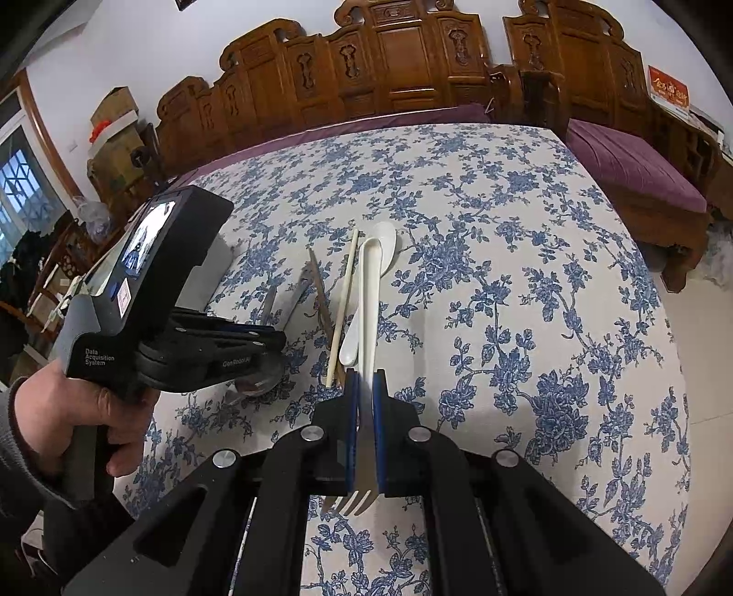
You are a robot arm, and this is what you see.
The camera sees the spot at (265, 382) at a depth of 8.0in.
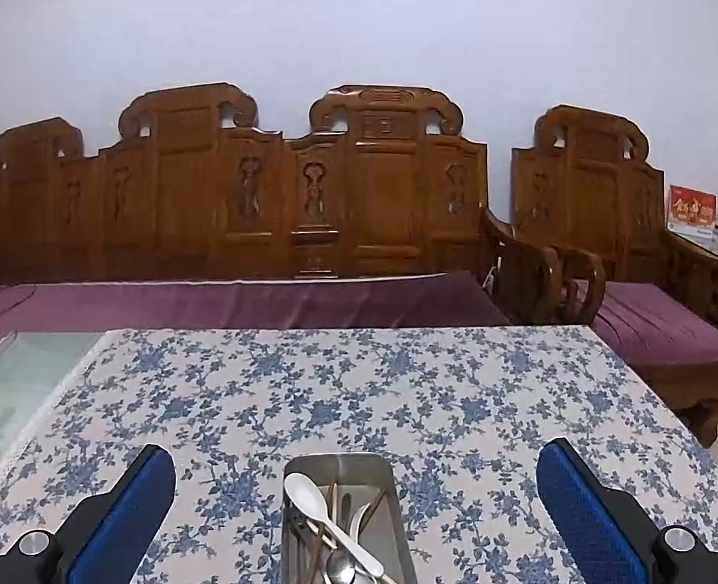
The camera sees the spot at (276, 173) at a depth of 58.3in.
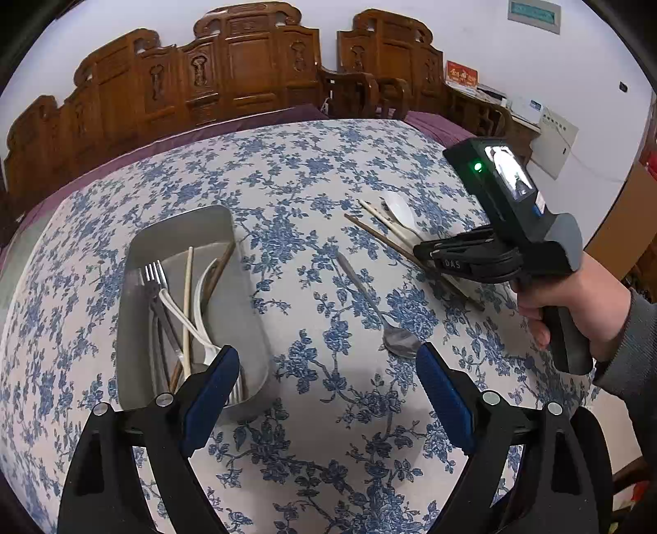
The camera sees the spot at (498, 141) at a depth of 5.8in.
